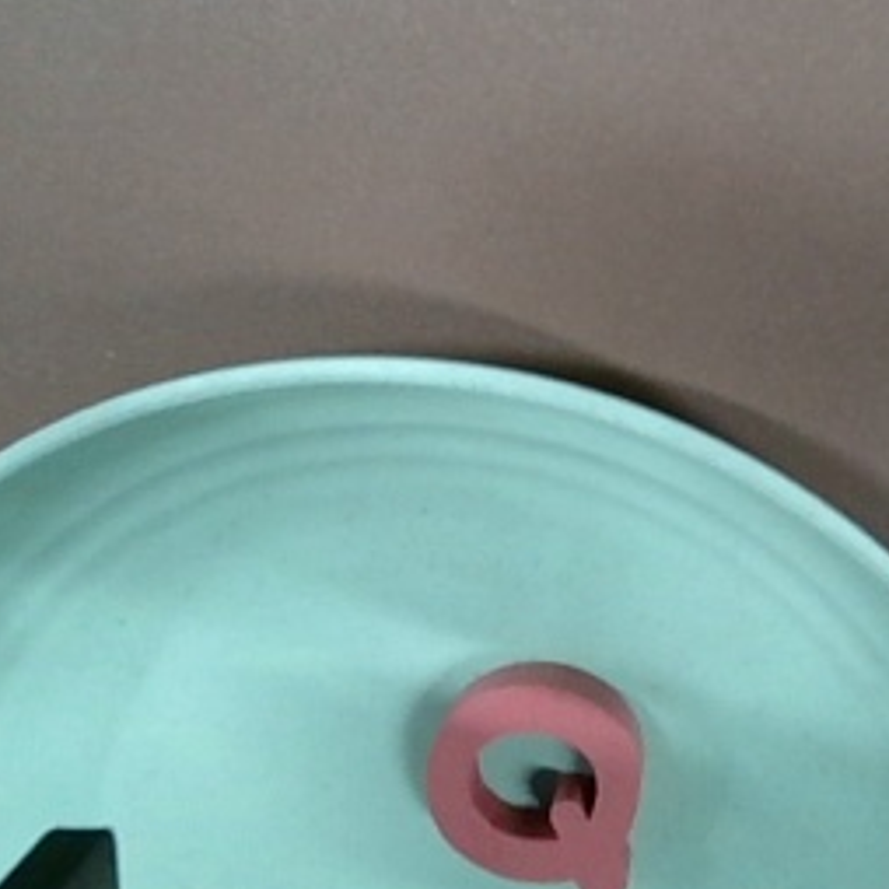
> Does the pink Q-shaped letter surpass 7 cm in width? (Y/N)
N
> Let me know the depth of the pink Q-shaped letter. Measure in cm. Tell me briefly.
About 20.3 cm.
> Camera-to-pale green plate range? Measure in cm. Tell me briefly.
About 20.5 cm from the camera.
